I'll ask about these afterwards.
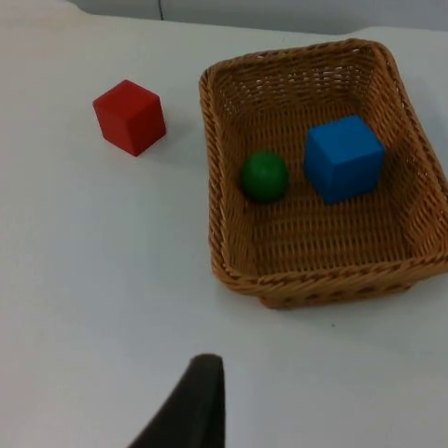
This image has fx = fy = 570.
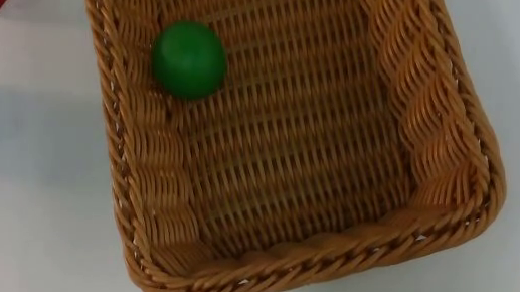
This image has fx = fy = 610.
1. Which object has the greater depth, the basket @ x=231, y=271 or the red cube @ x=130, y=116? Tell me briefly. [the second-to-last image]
The red cube is the more distant one.
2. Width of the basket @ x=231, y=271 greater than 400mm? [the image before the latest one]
No
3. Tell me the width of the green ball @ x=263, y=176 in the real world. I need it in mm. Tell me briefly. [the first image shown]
43mm, roughly.
